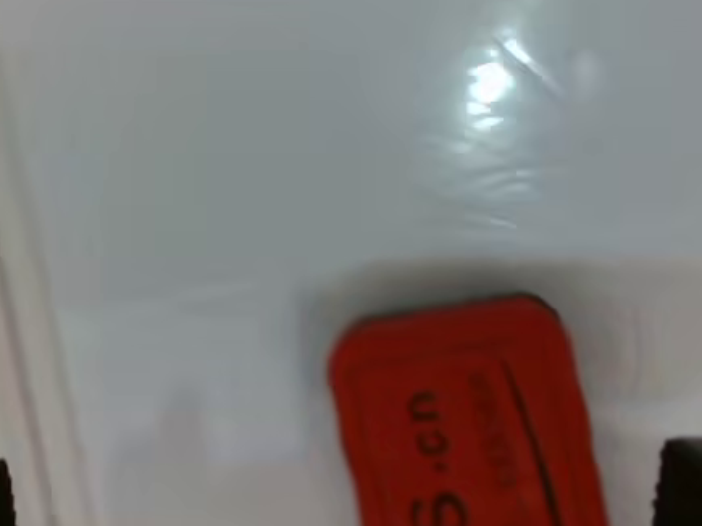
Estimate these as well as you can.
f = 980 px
### In this picture, how far from the camera is the spot at (570, 96), in metres? Answer in a sentence.
From where the picture was taken, the spot at (570, 96) is about 0.219 m away.

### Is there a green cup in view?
No, there isn't.

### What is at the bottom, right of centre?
It's a flat item with rounded corners and dark printed lettering, though exactly what it is isn't clear.

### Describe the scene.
A red, rounded rectangular item with dark lettering lies on a pale, shiny surface. A bright light reflects off the surface near the top, and small dark shapes show at the lower left and right edges. The picture is rather blurry.

### Distance between the spot at (401, 342) and the point at (480, 457) please
Answer in metres. Answer in a sentence.
The spot at (401, 342) and the point at (480, 457) are 0.031 m apart.

### Let me check the distance from the spot at (433, 492) to the spot at (697, 409). Answer in metres. Answer in a sentence.
The distance from the spot at (433, 492) to the spot at (697, 409) is 0.064 m.

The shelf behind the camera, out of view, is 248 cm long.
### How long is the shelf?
248 cm

